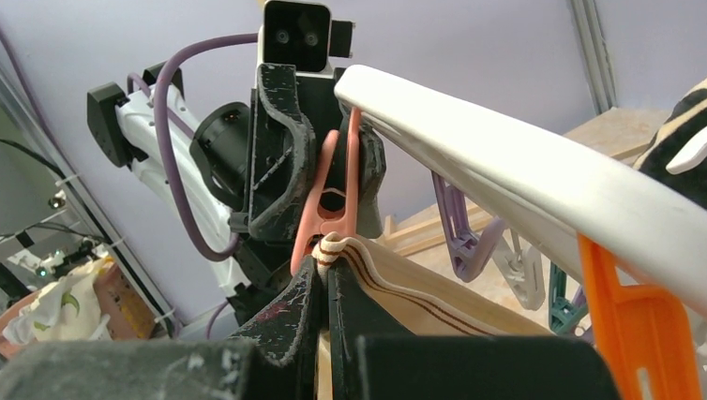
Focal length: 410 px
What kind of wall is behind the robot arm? A plain, pale lavender-grey wall is behind the robot arm.
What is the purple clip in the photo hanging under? It is hanging under the white bar.
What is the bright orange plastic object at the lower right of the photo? It is a plastic clothes peg.
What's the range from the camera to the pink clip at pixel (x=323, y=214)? Approximately 14.9cm.
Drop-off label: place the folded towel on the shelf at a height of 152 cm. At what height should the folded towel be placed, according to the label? 152 cm
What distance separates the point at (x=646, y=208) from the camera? Approximately 7.4cm.
